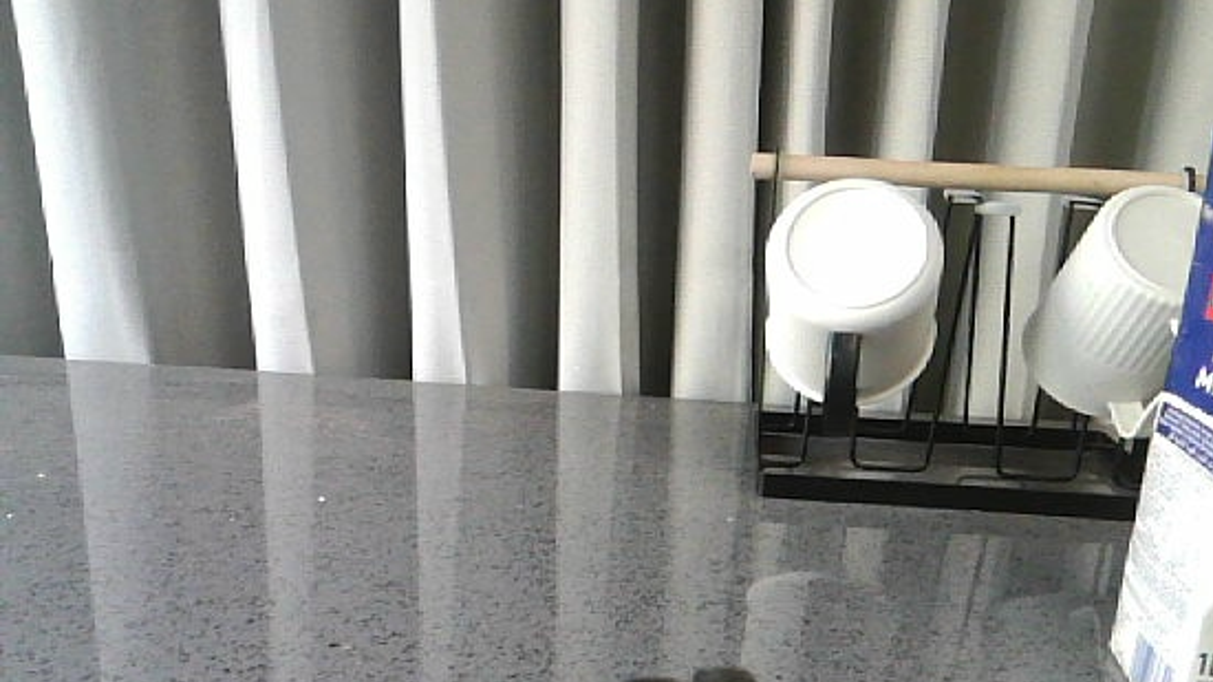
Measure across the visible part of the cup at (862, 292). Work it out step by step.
True span ≈ 8.0 cm
Opposite edges: (768, 292), (936, 292)
Span in pixels = 936 - 768 = 168 px
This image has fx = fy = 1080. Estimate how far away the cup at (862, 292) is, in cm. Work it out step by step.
Depth = focal length * true span / span in pixels = 1080 * 8.0 / 168 = 51.4 cm
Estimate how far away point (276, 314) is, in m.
0.774
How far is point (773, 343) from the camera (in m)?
0.572
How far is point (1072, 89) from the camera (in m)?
0.672
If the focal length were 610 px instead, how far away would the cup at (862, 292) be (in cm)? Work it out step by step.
Depth = focal length * true span / span in pixels = 610 * 8.0 / 168 = 29.0 cm
